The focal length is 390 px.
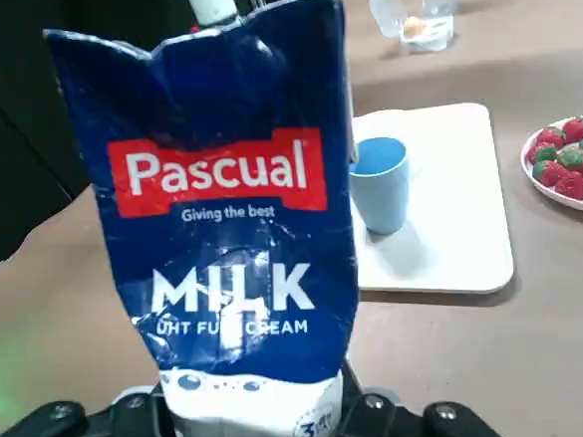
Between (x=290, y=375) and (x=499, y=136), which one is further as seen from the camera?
(x=499, y=136)

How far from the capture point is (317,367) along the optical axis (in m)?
0.099

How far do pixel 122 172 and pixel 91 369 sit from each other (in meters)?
0.481

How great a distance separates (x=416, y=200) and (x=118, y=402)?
18.62 inches

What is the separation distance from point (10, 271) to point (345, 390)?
2.618 feet

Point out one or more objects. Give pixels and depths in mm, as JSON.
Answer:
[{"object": "milk carton", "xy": [231, 217], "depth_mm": 100}]

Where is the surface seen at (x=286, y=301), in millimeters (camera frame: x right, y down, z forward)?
(-1, 22, 102)

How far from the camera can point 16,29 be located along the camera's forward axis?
0.764 metres

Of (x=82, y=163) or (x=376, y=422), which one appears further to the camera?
(x=82, y=163)

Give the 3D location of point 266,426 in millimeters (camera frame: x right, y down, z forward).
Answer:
(-6, 52, 94)

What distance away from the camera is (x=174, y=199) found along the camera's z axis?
99 mm

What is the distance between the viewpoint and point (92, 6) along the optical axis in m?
0.904

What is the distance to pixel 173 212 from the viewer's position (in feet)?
0.326

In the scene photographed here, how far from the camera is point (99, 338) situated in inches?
20.15

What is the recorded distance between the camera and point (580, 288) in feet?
1.221

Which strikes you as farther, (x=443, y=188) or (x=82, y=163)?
(x=82, y=163)

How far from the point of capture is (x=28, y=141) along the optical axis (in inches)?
31.00

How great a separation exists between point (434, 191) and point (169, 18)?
96.2 cm
